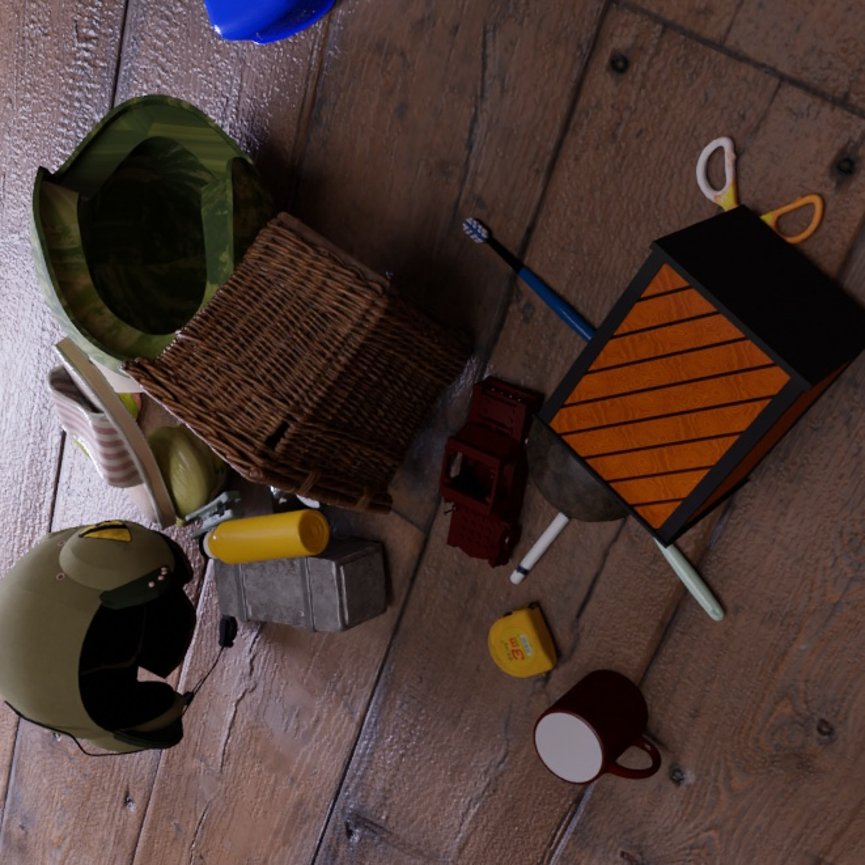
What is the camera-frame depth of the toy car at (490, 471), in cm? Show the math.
Edges: (501, 378), (471, 557)
Physical size across the line of sight ~ 16.2 cm
Apparent size = sqrt((501 - 471)**2 + (557 - 378)**2) = 181 px
Focal length ~ 1200 px
Distance = focal length * physical size / apparent size = 1200 * 16.2 / 181 = 107.4 cm
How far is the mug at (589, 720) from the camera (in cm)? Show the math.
Edges: (535, 749), (659, 749)
Physical size across the line of sight ~ 11.0 cm
Apparent size = 659 - 535 = 124 px
Distance = focal length * physical size / apparent size = 1200 * 11.0 / 124 = 106.5 cm
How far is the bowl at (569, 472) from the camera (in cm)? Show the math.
Edges: (532, 422), (625, 518)
Physical size across the line of sight ~ 11.0 cm
Apparent size = sqrt((625 - 532)**2 + (518 - 422)**2) = 134 px
Distance = focal length * physical size / apparent size = 1200 * 11.0 / 134 = 98.5 cm
